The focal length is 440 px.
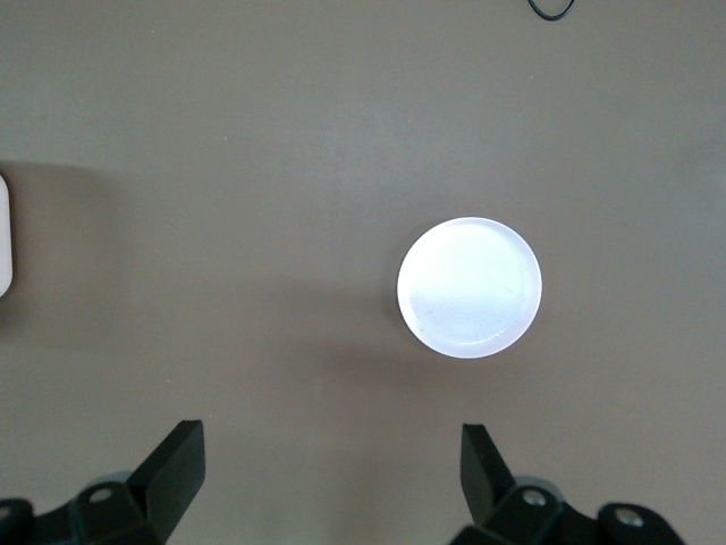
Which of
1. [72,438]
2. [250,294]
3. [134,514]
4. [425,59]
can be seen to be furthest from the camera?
[72,438]

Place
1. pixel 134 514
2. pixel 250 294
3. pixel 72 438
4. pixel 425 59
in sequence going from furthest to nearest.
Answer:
pixel 72 438
pixel 250 294
pixel 425 59
pixel 134 514

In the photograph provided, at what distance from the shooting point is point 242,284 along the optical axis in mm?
605

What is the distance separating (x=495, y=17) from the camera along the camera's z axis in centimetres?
53.9

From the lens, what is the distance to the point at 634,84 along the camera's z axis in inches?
21.26

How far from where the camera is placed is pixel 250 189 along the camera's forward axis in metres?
0.586

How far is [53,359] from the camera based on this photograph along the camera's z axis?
636 millimetres

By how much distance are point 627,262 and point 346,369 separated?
0.400 meters

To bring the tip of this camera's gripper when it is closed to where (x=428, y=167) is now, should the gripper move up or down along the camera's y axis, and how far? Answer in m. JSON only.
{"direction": "up", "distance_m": 0.198}

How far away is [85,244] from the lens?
1.999 ft

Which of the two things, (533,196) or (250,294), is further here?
(250,294)

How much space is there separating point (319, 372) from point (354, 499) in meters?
0.197

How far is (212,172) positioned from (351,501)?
50.6cm

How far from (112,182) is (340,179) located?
313mm

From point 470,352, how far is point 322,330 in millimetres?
202

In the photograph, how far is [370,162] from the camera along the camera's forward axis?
0.572 m

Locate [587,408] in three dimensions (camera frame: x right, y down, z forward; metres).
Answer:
(0.304, 0.184, 0.600)

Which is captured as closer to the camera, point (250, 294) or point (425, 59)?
point (425, 59)

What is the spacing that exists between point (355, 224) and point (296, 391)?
0.817 feet

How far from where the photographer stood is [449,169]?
22.35 inches

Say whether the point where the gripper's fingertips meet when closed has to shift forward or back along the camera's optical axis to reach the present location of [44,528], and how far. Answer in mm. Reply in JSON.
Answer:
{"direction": "back", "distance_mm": 63}

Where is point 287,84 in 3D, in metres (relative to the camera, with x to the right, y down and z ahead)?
(-0.101, -0.245, 0.565)

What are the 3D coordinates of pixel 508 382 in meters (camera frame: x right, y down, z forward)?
(0.196, 0.148, 0.601)

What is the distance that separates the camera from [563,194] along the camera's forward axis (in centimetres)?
56.3

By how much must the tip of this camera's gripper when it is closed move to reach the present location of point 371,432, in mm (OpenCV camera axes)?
(19, 164, 459)

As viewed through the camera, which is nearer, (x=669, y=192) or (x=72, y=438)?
(x=669, y=192)

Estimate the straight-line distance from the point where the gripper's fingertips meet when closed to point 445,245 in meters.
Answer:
0.438
